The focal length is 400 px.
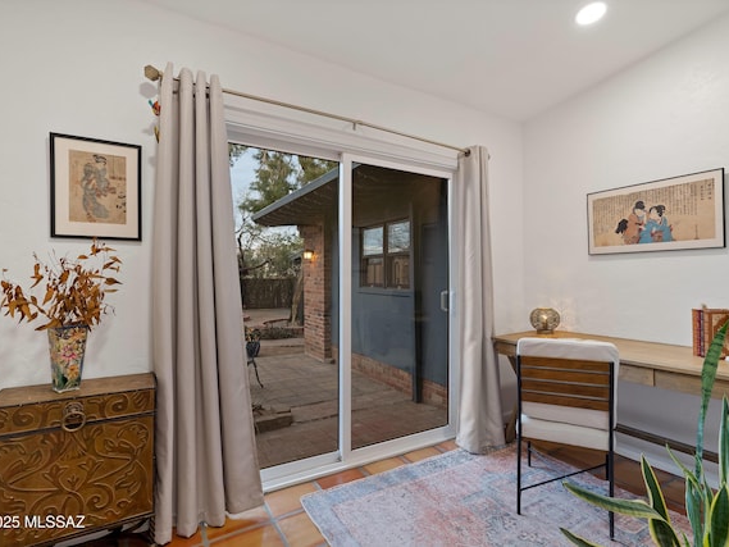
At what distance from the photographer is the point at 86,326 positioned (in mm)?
1859

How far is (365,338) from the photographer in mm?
2901

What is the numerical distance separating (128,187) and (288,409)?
5.38 ft

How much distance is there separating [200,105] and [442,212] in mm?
1942

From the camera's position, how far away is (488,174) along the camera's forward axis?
3.28 m

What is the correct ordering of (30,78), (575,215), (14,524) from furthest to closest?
(575,215)
(30,78)
(14,524)

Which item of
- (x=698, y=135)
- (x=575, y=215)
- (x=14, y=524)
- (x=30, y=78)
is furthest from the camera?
(x=575, y=215)

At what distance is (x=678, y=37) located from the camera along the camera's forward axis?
7.89 feet

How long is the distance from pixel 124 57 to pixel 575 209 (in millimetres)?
3120

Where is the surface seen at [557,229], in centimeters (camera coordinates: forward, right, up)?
(321, 161, 36)

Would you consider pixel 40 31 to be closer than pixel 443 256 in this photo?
Yes

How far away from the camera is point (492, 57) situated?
101 inches

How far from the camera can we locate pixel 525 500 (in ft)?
7.21

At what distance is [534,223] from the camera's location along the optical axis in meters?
3.41

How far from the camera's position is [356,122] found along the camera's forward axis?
2587 mm

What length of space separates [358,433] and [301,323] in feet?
3.02

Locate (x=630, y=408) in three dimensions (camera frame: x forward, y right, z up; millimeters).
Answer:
(2668, 1860, -936)

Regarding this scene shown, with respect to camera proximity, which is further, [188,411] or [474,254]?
[474,254]

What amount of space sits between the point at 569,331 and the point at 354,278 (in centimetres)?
180

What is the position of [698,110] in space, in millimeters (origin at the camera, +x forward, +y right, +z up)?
(2331, 2056, 999)

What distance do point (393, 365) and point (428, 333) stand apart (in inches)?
15.8

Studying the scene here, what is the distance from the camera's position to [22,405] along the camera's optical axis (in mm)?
1646

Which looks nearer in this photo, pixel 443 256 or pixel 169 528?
pixel 169 528
